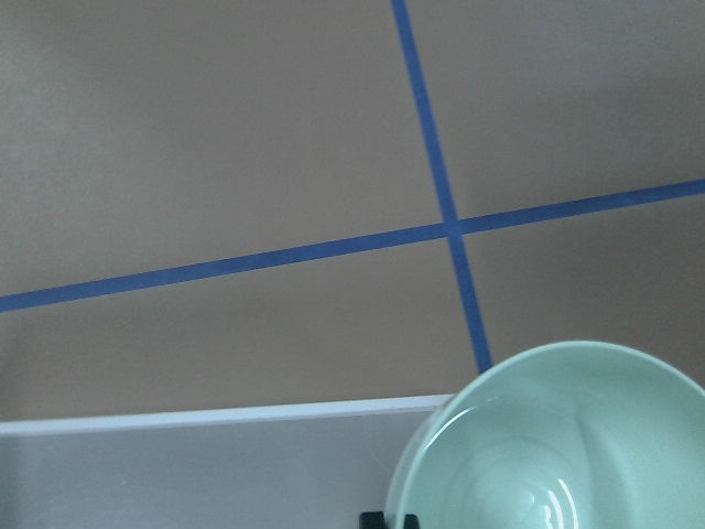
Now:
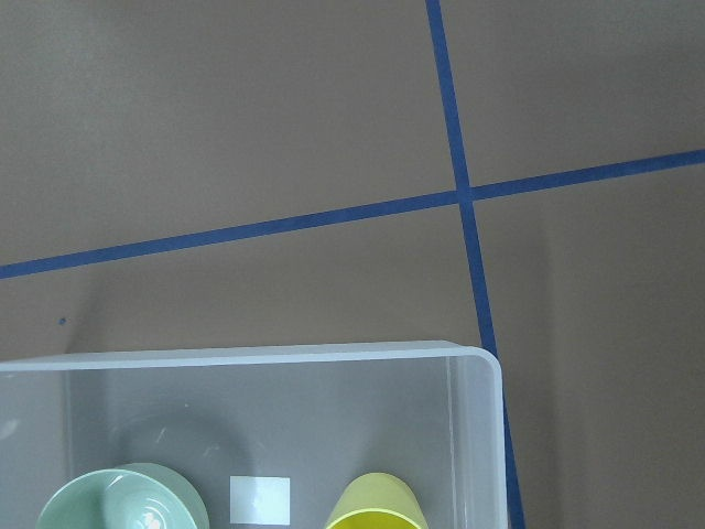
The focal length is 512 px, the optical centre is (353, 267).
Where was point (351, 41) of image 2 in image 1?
[324, 66]
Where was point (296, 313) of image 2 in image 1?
[260, 368]
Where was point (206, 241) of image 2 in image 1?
[152, 283]
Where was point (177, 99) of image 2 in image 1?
[126, 123]
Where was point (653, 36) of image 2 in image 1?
[638, 67]
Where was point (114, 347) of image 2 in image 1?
[28, 416]
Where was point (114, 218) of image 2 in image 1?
[40, 257]
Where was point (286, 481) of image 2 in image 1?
out of view
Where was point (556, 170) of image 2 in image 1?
[551, 201]
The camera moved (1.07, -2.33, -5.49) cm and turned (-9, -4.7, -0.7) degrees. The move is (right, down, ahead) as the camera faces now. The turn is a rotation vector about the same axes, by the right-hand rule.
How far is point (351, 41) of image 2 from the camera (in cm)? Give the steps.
In image 1: (324, 66)
Lens distortion: small
Without the rotation = (324, 66) rotated by (9, 4.7, 0.7) degrees = (369, -34)
Disparity in y = -34 − 41 = -75 px
Pixels from centre = -34 − 267 = -301 px
Depth = (focal length × move down − pixels from centre × move ahead) / disparity = (512 × (-2.33) − (-301) × (-5.49)) / (-75) = (-1192.96 − 1652.49) / (-75) = -2845.45 / (-75) = 37.9 cm
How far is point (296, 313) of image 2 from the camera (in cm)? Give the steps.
In image 1: (260, 368)
Lens distortion: small
Without the rotation = (260, 368) rotated by (9, 4.7, 0.7) degrees = (303, 285)
Disparity in y = 285 − 313 = -28 px
Pixels from centre = 285 − 267 = 18 px
Depth = (focal length × move down − pixels from centre × move ahead) / disparity = (512 × (-2.33) − 18 × (-5.49)) / (-28) = (-1192.96 − (-98.82)) / (-28) = -1094.14 / (-28) = 39.1 cm
